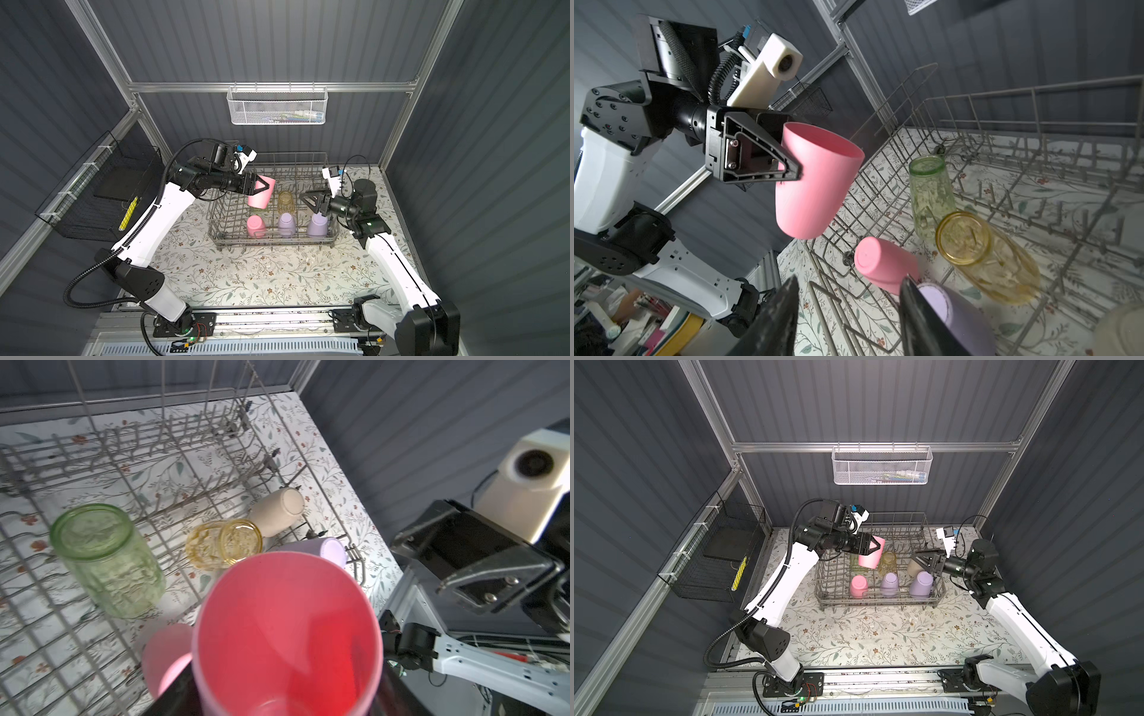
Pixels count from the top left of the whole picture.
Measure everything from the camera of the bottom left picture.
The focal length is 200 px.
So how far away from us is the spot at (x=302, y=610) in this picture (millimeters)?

125

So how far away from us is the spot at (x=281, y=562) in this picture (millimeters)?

119

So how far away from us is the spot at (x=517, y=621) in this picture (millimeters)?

579

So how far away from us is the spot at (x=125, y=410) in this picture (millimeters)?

398

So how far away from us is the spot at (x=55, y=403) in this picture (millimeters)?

344

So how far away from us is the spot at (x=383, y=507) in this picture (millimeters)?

697

